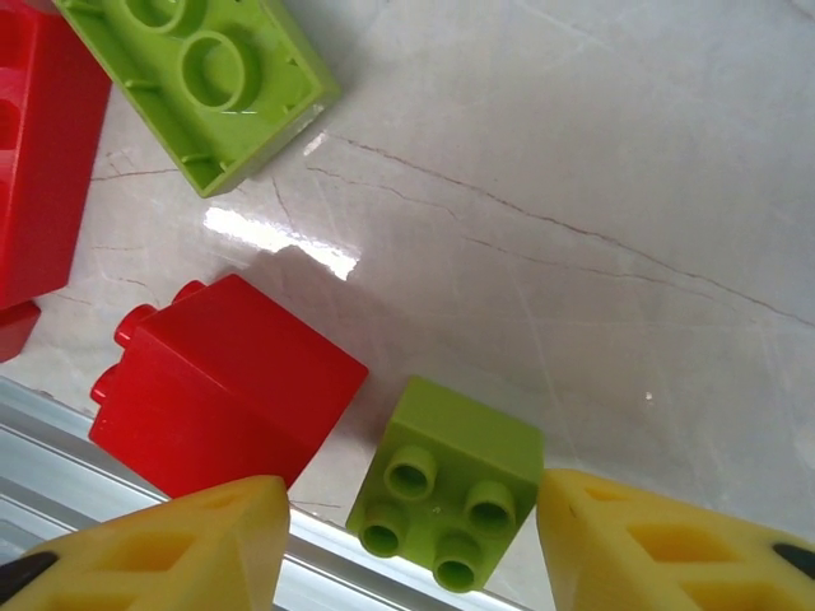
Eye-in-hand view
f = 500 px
Along the tool axis, the flat lime green plate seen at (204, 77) sits beyond the tool tip by 32 millimetres.
Depth-wise, along the approach, the metal rail lies in front of the fingers by 47 millimetres.
Between the red square brick seen at (229, 395) and the small lime green brick seen at (448, 484), my fingertips are closest to the small lime green brick.
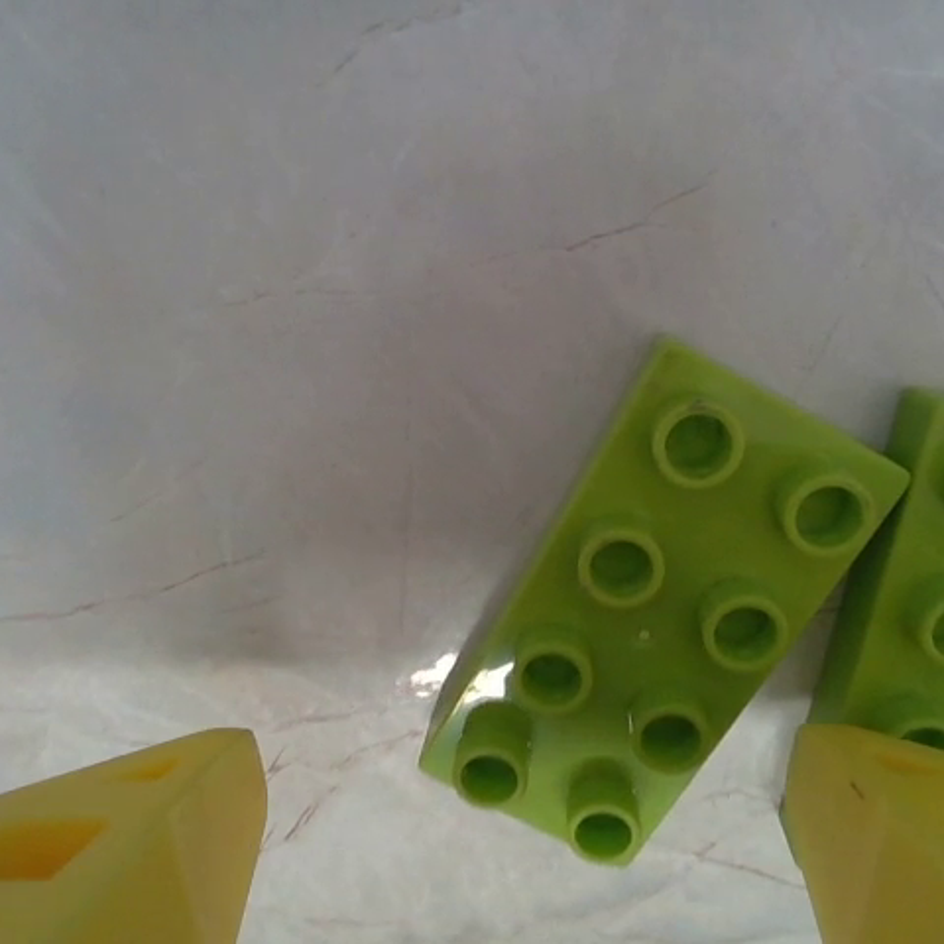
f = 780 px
Along the tool axis, the lime brick sits beyond the tool tip by 8 millimetres.
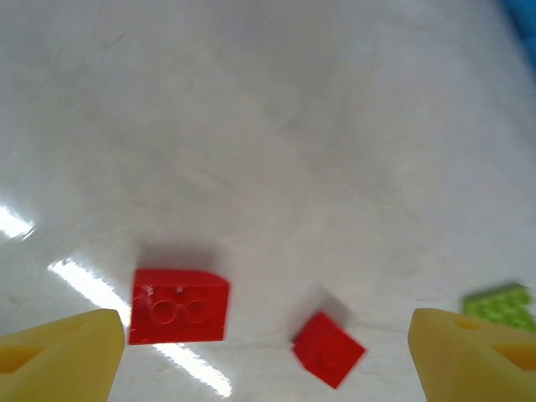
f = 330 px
Along the tool axis, the red brick sits beyond the tool tip by 54 millimetres.
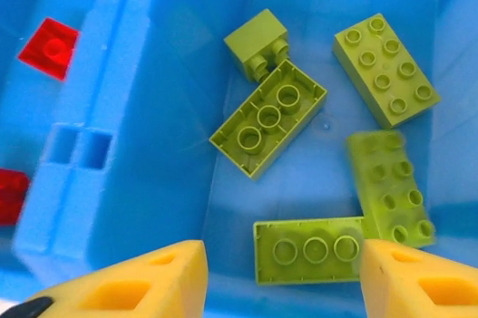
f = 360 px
Along the tool axis, the upturned lime plate seen at (310, 250) sits beyond the tool tip by 68 millimetres.
